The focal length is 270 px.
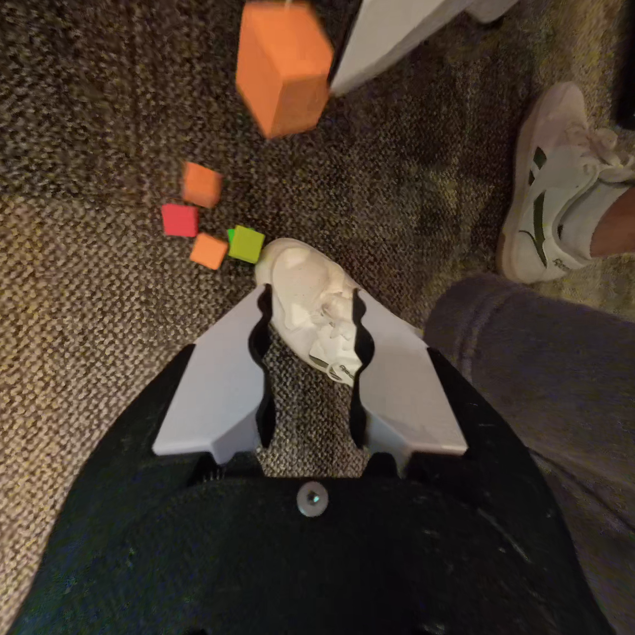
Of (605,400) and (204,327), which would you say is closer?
(605,400)

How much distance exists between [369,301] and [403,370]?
0.044 metres

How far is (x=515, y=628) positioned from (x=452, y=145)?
465mm

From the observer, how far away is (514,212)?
0.398m

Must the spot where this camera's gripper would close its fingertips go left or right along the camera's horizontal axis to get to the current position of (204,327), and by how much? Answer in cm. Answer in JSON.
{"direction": "left", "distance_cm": 11.9}

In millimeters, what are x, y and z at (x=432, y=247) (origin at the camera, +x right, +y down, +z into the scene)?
(162, -98, 376)

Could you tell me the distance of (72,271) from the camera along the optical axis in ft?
0.784

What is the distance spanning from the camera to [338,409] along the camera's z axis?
34.7 cm

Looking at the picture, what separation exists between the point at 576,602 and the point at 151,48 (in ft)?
1.318

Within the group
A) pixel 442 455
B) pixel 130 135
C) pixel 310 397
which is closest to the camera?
pixel 442 455

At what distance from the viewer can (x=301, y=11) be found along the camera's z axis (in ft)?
0.301

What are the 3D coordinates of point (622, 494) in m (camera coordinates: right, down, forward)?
(0.116, 0.067, 0.101)

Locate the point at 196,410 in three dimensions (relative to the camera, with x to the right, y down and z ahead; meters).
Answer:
(-0.032, 0.025, 0.071)

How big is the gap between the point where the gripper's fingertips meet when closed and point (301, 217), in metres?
0.185

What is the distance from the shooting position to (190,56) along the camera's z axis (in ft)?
0.832

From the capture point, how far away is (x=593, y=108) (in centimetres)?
46.3

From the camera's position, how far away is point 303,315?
266mm

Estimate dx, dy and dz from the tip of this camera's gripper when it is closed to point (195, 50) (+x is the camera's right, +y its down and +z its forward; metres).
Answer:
(-0.116, -0.241, 0.102)

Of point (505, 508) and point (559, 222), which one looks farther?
point (559, 222)

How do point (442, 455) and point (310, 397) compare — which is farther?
point (310, 397)

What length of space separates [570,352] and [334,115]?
33.2 cm

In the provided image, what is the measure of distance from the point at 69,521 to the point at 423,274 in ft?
1.284

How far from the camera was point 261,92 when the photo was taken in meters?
0.097

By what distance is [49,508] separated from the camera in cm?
24.9

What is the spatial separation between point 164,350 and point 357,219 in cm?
26.5

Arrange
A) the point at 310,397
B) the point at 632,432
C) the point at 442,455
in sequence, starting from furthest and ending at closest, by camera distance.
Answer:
the point at 310,397 → the point at 632,432 → the point at 442,455

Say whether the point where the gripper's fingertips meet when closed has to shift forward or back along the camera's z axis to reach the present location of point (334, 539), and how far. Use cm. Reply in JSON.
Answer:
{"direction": "back", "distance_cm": 10.8}
